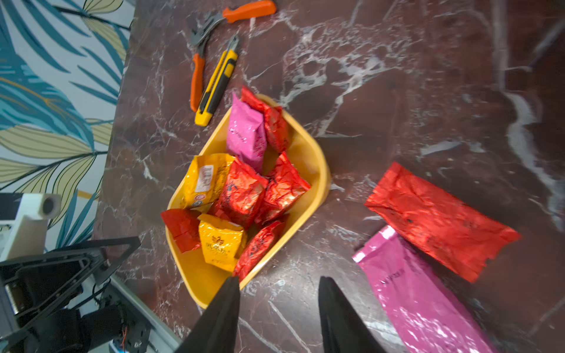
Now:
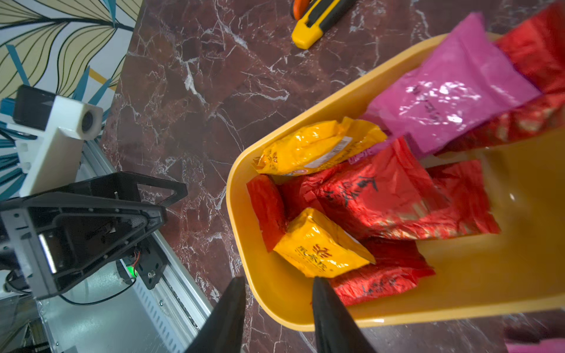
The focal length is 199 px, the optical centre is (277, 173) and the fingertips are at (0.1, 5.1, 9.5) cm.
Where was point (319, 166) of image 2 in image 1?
[210, 189]
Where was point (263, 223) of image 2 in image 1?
[177, 235]
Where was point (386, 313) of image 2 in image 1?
[261, 261]
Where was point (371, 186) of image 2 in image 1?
[235, 188]
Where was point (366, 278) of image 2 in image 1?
[248, 247]
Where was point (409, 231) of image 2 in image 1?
[275, 207]
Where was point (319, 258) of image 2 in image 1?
[219, 246]
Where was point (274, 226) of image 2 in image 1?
[188, 236]
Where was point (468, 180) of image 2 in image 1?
[285, 163]
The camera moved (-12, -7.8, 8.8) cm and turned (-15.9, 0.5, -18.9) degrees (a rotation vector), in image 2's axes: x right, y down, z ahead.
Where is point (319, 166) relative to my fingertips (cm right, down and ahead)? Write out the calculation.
In image 1: (210, 189)
Lens distortion: small
Without the rotation = (210, 189) rotated by (15.9, -0.5, 18.9) degrees = (214, 110)
Disparity in x = 214 − 319 = -105 px
Pixels from centre = 214 − 277 = -63 px
Depth = (focal length × move right − pixels from centre × move ahead) / disparity = (199 × (-12) − (-63) × 8.8) / (-105) = (-2388 − (-554.4)) / (-105) = -1833.6 / (-105) = 17.5 cm
Right of the camera = (x − centre x) × depth / focal length = (319 − 277) × 17.5 / 199 = 3.7 cm
Down from the camera = (y − centre y) × depth / focal length = (166 − 173) × 17.5 / 199 = -0.6 cm
Offset = (right, down, depth) − fingertips = (3.7, -0.6, 17.5) − (0.1, 5.1, 9.5) = (3.6, -5.7, 8.0) cm
Would the fingertips close on that exact spot? no
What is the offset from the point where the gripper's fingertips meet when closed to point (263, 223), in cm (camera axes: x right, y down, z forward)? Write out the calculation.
In image 1: (177, 235)
Lens distortion: small
Without the rotation = (177, 235) rotated by (15.9, -0.5, 18.9) degrees = (172, 144)
Disparity in x = 172 − 263 = -91 px
Pixels from centre = 172 − 277 = -105 px
Depth = (focal length × move right − pixels from centre × move ahead) / disparity = (199 × (-12) − (-105) × 8.8) / (-91) = (-2388 − (-924)) / (-91) = -1464 / (-91) = 16.1 cm
Right of the camera ≈ -1.1 cm
Down from the camera ≈ 3.8 cm
Offset = (right, down, depth) − fingertips = (-1.1, 3.8, 16.1) − (0.1, 5.1, 9.5) = (-1.2, -1.3, 6.6) cm
Would the fingertips close on that exact spot? no
